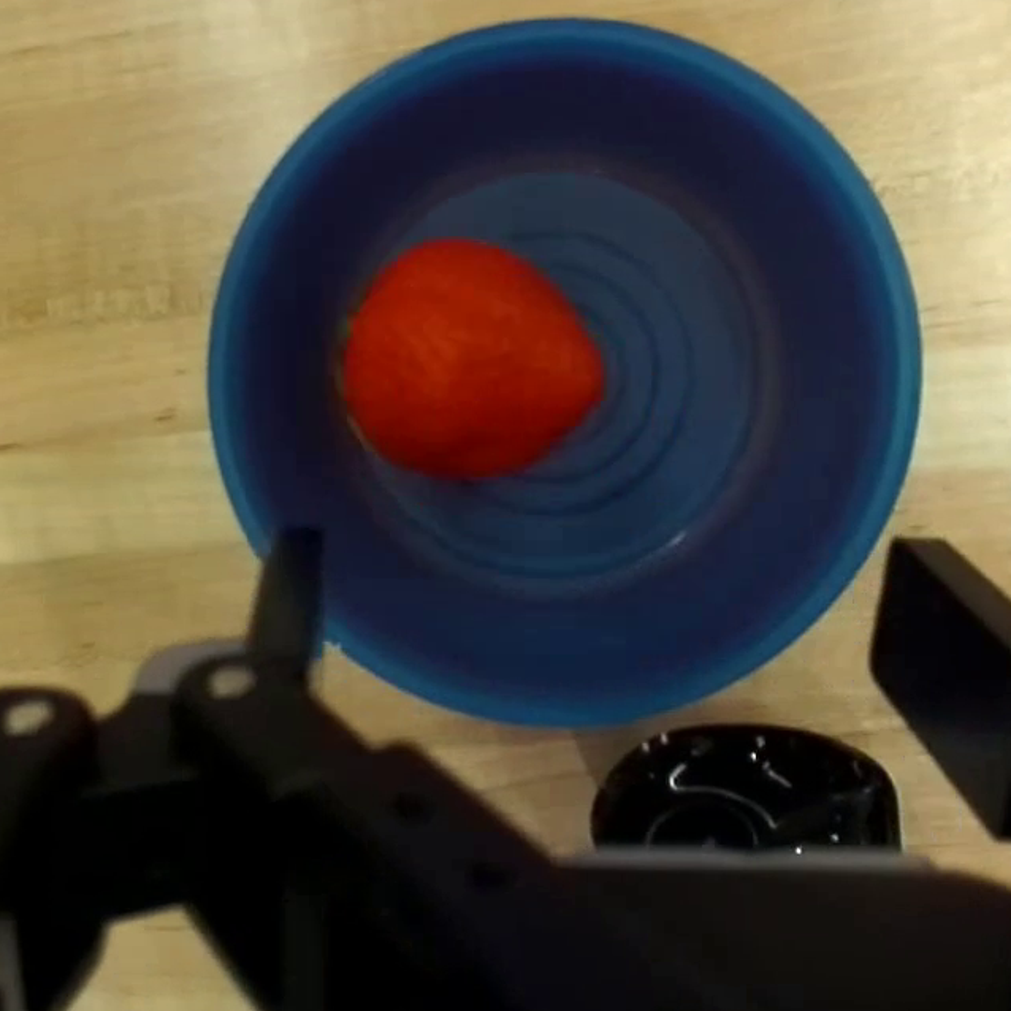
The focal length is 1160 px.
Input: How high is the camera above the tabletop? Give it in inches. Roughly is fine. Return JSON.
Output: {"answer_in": 10}
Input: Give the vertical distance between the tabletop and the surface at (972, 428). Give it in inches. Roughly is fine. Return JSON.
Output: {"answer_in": 0}
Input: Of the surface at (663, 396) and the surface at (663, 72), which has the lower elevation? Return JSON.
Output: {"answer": "surface at (663, 396)"}
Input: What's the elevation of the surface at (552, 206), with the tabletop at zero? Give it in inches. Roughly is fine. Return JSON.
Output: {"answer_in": 1}
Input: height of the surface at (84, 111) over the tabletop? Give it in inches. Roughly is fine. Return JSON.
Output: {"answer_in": 0}
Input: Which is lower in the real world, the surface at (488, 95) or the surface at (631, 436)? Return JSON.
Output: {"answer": "surface at (631, 436)"}
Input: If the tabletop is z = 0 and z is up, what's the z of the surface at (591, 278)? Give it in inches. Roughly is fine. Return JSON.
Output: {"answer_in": 1}
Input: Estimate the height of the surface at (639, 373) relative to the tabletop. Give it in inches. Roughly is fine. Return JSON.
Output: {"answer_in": 1}
